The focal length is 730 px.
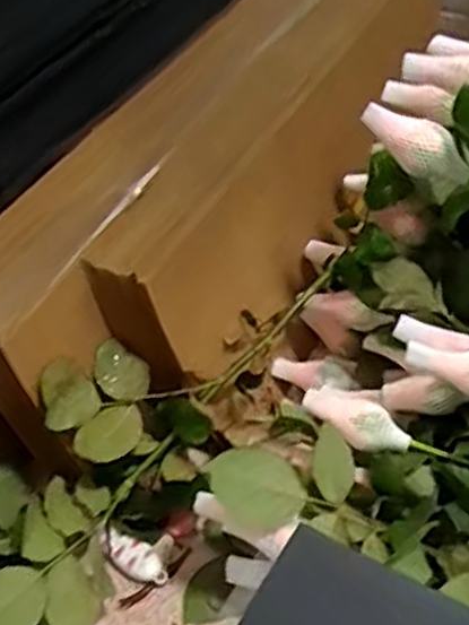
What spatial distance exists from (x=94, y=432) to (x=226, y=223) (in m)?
0.186

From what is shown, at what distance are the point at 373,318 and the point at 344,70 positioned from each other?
246 millimetres

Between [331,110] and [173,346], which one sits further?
[331,110]

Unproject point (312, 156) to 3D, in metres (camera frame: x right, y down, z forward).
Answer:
(0.071, -0.142, 0.669)

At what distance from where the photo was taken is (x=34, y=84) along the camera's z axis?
49.9 cm

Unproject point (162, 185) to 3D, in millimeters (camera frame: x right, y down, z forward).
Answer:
(-55, -96, 551)

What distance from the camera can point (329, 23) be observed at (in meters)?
0.700

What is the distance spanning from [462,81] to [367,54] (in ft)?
0.721

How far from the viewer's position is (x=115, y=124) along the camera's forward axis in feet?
1.793

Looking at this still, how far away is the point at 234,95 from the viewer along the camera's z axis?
0.624 m

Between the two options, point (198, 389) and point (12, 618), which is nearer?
point (12, 618)

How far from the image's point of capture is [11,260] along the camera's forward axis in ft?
1.608

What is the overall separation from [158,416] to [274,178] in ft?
0.723

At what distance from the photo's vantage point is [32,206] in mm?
495

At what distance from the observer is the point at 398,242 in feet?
1.932

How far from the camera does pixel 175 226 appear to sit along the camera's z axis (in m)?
0.515

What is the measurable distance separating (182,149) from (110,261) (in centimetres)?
11.8

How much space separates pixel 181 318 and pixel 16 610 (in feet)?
0.748

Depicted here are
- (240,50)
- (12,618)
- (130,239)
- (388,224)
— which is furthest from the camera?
(240,50)

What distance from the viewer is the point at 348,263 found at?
1.926 feet

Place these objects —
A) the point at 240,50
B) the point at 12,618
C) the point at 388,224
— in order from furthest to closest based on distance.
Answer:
the point at 240,50, the point at 388,224, the point at 12,618

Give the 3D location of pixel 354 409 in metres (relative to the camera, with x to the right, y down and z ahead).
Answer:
(0.090, 0.073, 0.548)

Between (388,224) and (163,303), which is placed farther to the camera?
(388,224)
